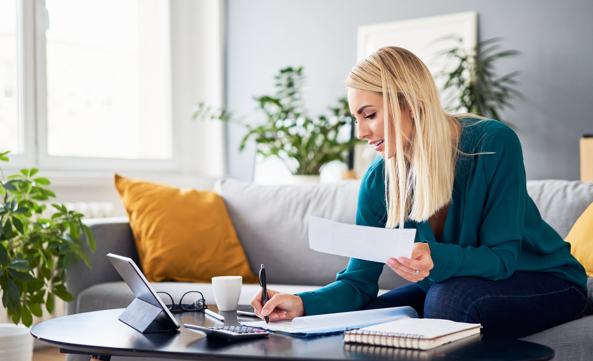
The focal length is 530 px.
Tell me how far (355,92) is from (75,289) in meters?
1.29

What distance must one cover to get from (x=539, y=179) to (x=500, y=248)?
1.62 m

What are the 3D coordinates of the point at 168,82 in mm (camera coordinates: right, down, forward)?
(-835, -641, 3438)

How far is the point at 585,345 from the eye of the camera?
1097mm

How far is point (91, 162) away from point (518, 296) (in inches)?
96.7

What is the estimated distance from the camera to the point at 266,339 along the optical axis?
2.99 feet

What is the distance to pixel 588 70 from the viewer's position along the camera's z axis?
245cm

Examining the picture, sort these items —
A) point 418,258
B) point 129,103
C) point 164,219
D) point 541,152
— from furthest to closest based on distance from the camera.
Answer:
point 129,103, point 541,152, point 164,219, point 418,258

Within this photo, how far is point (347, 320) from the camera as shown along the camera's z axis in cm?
101

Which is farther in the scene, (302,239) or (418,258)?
(302,239)

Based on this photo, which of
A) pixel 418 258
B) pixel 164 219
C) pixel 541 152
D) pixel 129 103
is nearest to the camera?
pixel 418 258

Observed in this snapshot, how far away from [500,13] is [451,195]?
180 cm

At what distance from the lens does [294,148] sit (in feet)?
9.60

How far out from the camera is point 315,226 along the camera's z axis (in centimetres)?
102

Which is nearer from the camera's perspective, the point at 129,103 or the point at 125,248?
the point at 125,248

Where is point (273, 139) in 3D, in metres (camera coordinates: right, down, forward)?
(-0.13, -0.22, 2.89)

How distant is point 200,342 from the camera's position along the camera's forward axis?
2.94ft

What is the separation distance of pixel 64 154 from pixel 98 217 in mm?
473

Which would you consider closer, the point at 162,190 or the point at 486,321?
the point at 486,321

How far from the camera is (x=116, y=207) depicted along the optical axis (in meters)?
2.82

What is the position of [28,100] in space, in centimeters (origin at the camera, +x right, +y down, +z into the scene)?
(-133, -40, 260)

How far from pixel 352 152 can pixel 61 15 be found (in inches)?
68.3

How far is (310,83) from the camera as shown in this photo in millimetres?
3207
